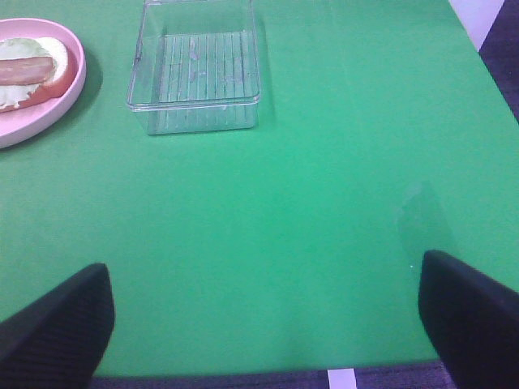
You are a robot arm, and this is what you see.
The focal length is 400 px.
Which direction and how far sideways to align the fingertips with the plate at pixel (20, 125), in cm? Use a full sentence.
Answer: The horizontal offset in the image from the tool tip to the plate is 24.8cm left.
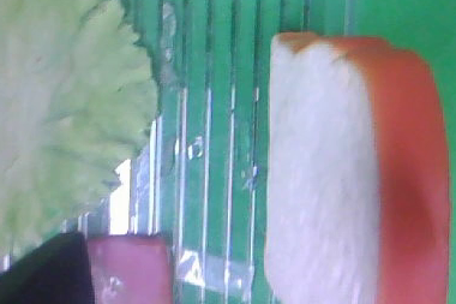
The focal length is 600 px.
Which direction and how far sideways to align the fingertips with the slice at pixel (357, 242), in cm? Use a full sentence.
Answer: The horizontal offset in the image from the tool tip to the slice at pixel (357, 242) is 1.6cm right.
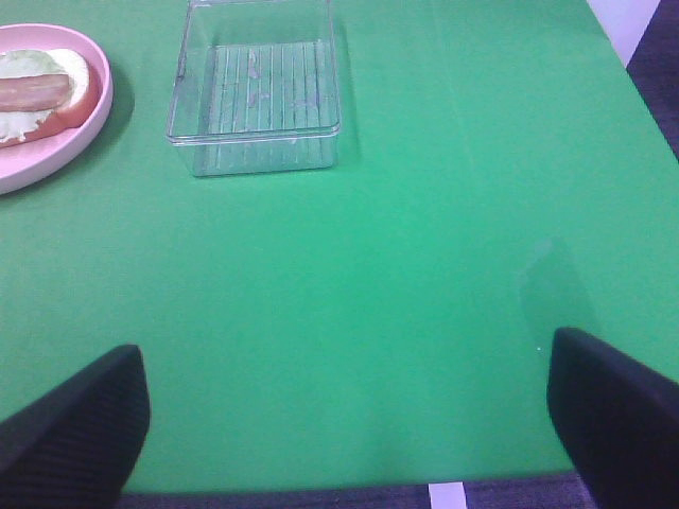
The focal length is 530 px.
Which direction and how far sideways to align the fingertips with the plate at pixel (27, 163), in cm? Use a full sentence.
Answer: The horizontal offset in the image from the tool tip to the plate is 24.7cm left.
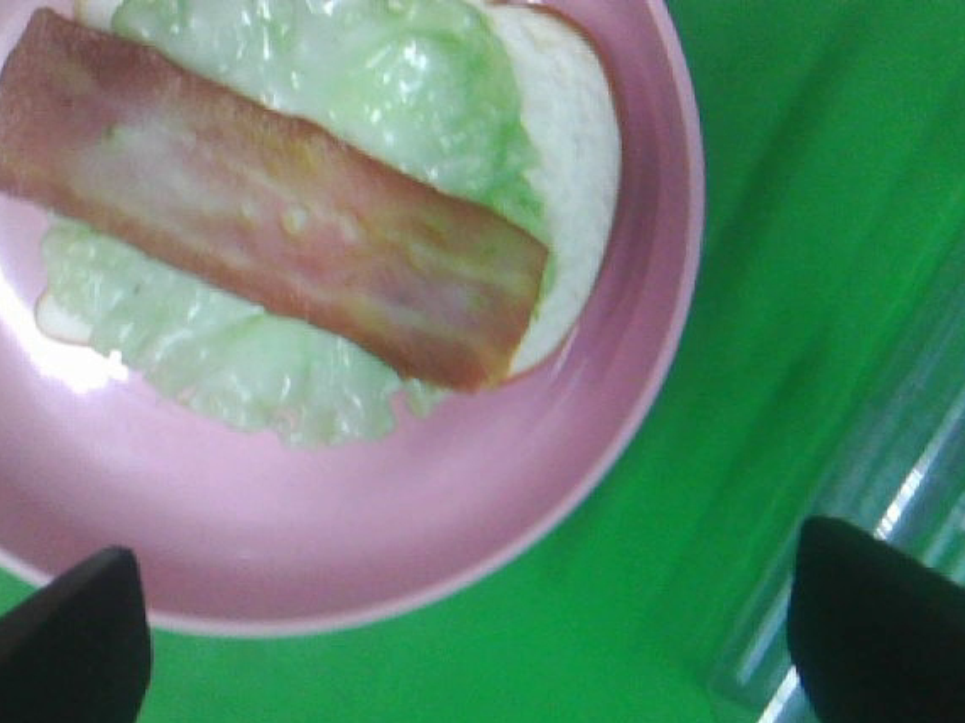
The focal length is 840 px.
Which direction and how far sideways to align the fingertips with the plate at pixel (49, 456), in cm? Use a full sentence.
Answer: The horizontal offset in the image from the tool tip to the plate is 10.2cm left.
